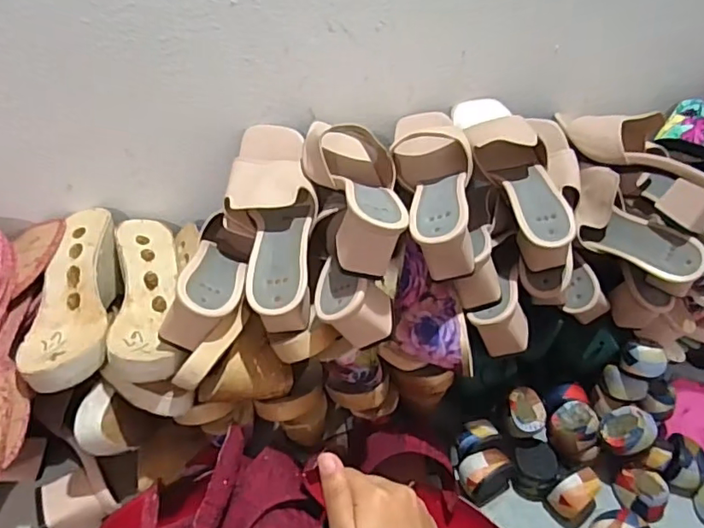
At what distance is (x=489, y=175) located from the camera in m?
0.634

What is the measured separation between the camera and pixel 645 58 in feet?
2.394

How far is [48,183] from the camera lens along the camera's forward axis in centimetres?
64.3

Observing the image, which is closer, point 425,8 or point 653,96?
point 425,8

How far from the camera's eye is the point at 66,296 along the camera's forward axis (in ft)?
1.970

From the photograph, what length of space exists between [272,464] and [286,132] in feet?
1.204

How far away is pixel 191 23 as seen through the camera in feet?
1.867

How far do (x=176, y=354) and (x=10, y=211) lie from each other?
0.978 feet

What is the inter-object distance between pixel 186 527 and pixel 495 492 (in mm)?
352

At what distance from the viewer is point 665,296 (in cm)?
61.9

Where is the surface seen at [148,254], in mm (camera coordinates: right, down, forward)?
(-230, -11, 636)

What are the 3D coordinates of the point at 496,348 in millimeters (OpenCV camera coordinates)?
(158, 92, 585)

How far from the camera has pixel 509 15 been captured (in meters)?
0.645

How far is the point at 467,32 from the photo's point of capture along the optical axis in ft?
2.098

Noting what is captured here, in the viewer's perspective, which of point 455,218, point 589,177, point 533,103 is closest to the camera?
point 455,218

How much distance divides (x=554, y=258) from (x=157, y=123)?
470mm

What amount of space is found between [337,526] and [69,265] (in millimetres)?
432

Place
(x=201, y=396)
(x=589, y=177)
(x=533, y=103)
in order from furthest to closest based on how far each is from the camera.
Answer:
1. (x=533, y=103)
2. (x=589, y=177)
3. (x=201, y=396)

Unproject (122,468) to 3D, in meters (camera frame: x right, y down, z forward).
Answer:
(-0.245, 0.219, 0.604)

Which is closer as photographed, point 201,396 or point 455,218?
point 455,218

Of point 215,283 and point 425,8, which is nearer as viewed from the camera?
point 215,283

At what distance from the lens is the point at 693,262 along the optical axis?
56.8 centimetres

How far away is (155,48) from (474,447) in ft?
1.856
